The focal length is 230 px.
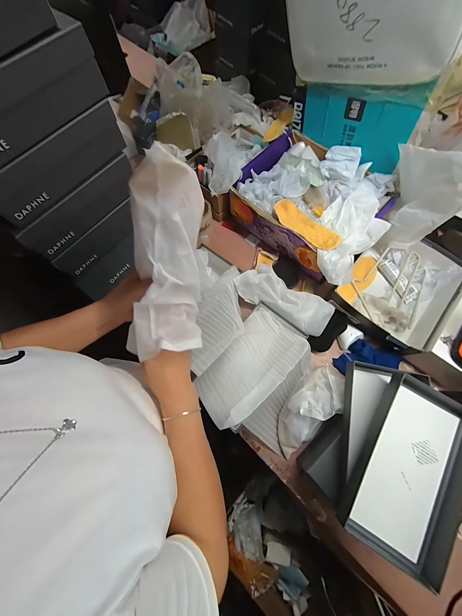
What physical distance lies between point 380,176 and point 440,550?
2.753 feet

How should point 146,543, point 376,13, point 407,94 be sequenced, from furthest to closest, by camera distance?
point 407,94 → point 376,13 → point 146,543

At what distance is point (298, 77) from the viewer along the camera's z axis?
0.630m

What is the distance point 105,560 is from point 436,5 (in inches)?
33.54

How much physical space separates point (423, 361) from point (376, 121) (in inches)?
25.80

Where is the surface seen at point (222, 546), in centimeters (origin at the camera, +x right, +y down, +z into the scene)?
(-1.1, 29.0, 27.7)

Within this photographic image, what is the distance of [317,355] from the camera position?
0.649 meters

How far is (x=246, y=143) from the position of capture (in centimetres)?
79.5

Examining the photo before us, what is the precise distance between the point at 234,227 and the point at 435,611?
106.0 cm

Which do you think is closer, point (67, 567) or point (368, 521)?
point (67, 567)

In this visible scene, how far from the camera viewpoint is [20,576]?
0.138 m

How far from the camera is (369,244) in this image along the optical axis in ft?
1.885

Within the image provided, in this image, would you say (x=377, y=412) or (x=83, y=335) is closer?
(x=83, y=335)

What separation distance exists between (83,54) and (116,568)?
0.659 m

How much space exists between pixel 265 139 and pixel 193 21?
62.52 inches

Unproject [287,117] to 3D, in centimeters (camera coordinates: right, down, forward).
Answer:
(19.6, -66.6, 79.4)

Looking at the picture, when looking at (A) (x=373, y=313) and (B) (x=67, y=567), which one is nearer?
(B) (x=67, y=567)

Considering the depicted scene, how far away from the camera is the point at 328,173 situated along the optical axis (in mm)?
648

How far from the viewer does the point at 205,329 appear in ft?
1.685

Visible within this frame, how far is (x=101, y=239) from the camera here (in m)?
0.609

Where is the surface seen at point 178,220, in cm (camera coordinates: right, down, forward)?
(-5.6, -9.5, 24.6)

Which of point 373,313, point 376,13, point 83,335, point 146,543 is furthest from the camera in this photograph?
point 373,313

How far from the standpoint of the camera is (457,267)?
64.6 cm
